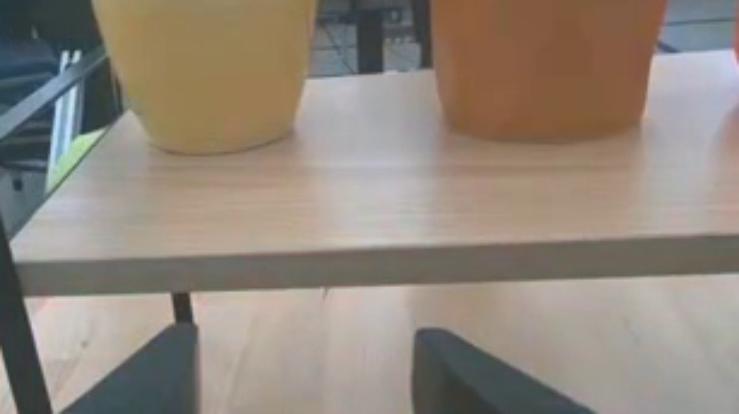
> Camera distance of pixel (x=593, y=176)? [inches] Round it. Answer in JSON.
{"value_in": 10}
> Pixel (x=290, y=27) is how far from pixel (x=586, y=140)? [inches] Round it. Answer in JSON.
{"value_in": 4}
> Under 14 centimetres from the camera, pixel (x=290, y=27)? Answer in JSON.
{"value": false}
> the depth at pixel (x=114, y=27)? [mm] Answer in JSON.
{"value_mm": 269}
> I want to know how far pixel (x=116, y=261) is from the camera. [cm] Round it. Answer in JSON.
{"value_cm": 21}
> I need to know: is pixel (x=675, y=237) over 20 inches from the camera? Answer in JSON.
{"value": false}
